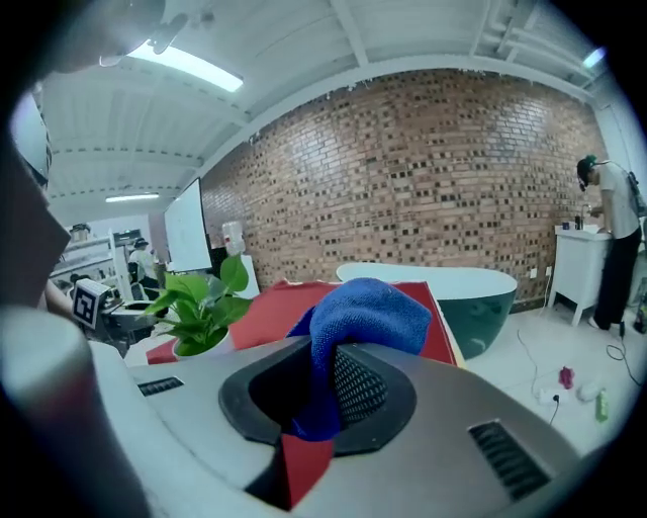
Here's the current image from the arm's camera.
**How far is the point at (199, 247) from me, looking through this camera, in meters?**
1.568 meters

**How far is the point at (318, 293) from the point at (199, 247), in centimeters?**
178.1 centimeters

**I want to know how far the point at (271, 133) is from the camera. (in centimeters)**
186.2 centimeters

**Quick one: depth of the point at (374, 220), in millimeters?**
1553 millimeters

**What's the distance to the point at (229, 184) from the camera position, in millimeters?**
2436 millimeters

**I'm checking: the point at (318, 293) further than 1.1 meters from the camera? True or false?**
false

